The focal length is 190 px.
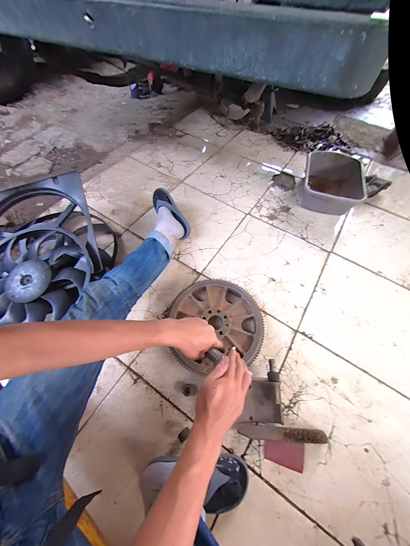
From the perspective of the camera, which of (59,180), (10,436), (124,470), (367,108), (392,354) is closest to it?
(10,436)

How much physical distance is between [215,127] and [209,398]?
1.517 meters

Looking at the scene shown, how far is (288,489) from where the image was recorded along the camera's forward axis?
481 millimetres

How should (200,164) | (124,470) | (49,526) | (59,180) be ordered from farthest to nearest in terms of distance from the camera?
(200,164)
(59,180)
(124,470)
(49,526)

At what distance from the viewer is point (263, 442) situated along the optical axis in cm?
52.6

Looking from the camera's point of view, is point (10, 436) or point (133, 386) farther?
point (133, 386)

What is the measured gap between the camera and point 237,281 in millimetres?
762

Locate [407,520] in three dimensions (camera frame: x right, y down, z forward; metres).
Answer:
(0.490, 0.597, 0.460)

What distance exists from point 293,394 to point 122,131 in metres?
1.571

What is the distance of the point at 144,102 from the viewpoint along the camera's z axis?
1.465 m

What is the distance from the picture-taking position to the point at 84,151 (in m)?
1.134

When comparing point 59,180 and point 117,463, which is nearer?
point 117,463

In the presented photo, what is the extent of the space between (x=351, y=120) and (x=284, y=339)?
5.205 feet

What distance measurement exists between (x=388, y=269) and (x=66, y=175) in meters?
1.319

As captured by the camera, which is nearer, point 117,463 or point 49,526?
point 49,526

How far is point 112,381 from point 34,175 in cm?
111.7

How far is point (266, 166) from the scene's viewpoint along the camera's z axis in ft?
3.609

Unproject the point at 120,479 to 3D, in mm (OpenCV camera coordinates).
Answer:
(-214, 525, 485)

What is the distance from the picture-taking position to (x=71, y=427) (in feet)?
1.158

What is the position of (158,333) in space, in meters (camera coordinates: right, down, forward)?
(-0.085, 0.110, 0.347)

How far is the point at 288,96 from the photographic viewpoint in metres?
1.267

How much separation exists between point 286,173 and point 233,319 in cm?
91.6

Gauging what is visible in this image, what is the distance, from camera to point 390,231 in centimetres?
87.0
